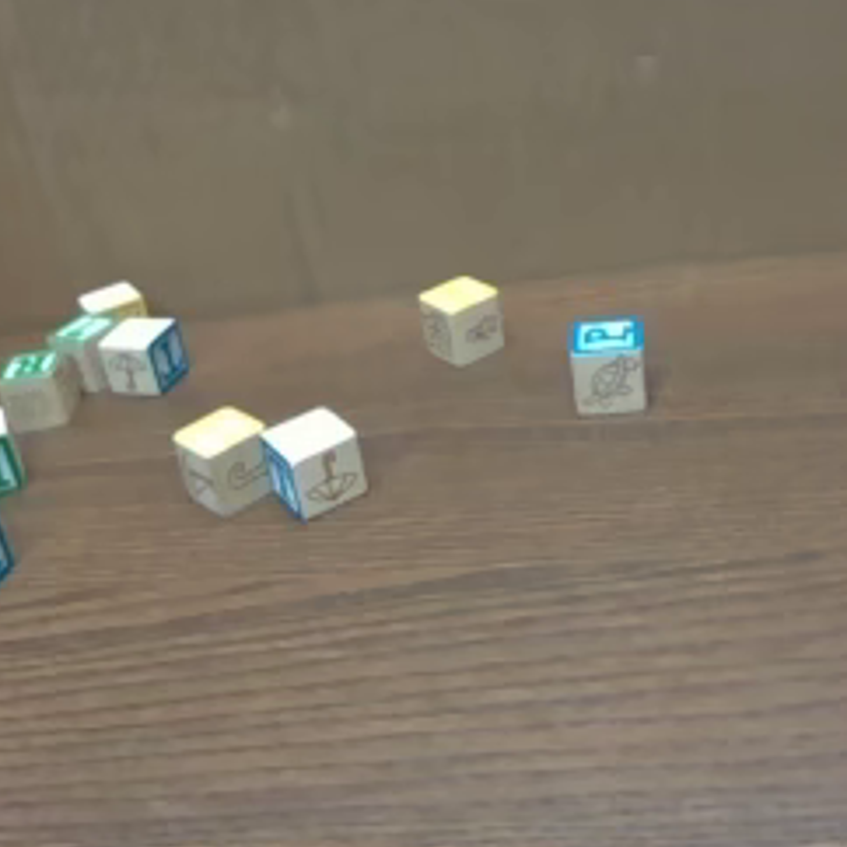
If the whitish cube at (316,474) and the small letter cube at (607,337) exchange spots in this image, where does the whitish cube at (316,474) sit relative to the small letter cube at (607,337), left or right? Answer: Right
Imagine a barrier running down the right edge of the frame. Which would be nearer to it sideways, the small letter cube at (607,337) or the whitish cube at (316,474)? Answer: The small letter cube
